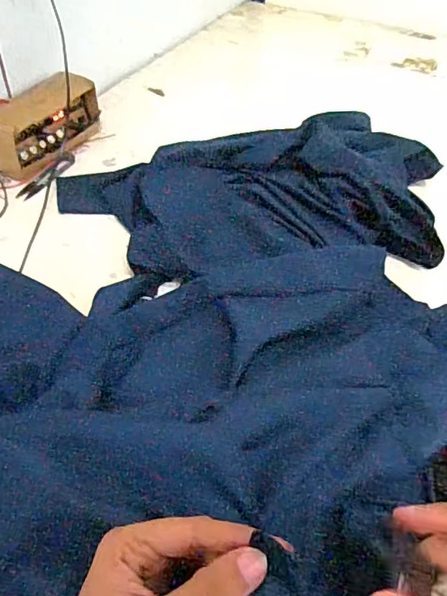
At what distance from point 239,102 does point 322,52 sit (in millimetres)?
234

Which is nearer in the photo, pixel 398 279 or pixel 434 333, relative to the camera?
pixel 434 333

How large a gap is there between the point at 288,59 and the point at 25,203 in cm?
61.3

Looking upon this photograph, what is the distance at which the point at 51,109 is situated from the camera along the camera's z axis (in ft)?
2.391

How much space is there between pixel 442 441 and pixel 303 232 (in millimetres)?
275

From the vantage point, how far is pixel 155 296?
1.770 ft

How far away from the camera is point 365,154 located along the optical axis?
0.643 metres

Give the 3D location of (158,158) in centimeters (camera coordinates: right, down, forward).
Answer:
(-8.9, -18.8, 67.9)

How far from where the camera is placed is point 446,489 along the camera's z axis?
0.397 metres

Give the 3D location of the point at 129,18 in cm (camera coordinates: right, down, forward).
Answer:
(-16.6, -48.2, 88.0)

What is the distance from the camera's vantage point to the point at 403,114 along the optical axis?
0.874m

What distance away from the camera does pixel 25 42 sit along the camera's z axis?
0.701 metres

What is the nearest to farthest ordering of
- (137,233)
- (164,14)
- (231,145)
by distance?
(137,233)
(231,145)
(164,14)

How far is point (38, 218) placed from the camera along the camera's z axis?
64.6 centimetres

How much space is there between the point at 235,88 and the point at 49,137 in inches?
14.68

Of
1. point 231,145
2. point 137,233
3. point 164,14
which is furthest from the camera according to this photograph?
point 164,14

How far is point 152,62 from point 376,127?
0.430m

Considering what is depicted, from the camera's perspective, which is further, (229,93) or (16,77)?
(229,93)

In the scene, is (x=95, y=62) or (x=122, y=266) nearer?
(x=122, y=266)

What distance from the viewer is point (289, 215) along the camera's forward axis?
0.605 metres

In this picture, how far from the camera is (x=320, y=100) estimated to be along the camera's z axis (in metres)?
0.911

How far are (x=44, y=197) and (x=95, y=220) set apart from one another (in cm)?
8.7

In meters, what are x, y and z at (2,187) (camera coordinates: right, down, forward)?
(-0.310, -0.154, 0.683)
